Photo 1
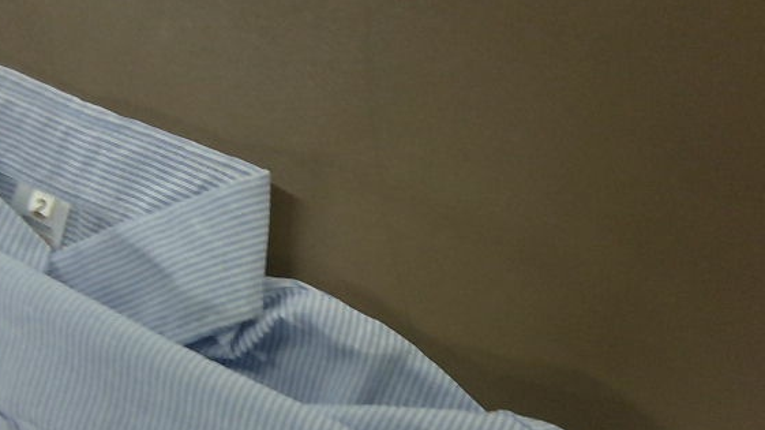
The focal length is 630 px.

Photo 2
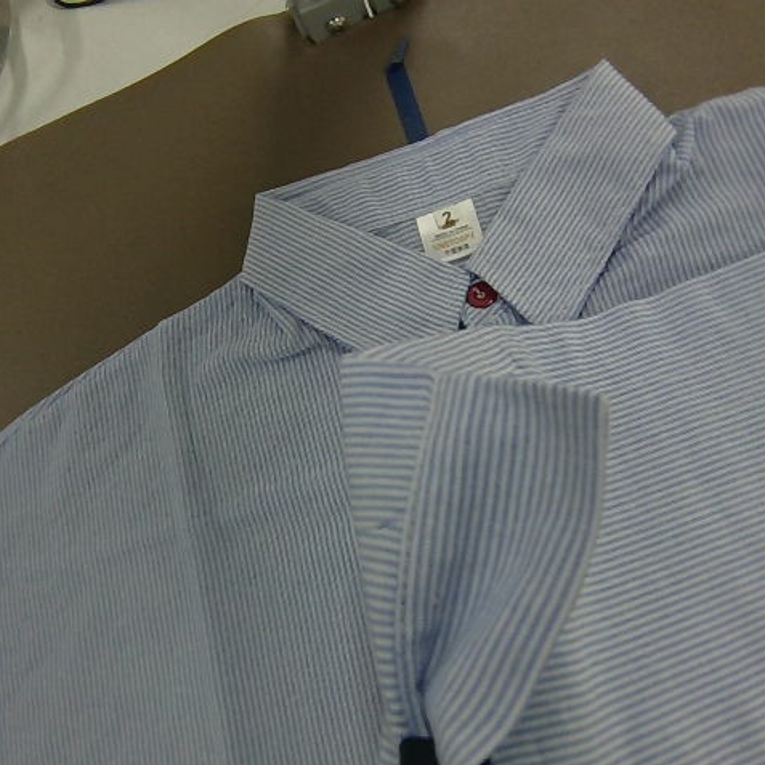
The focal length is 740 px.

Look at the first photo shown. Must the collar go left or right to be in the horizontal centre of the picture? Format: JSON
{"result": "right"}

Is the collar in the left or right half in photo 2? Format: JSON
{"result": "right"}

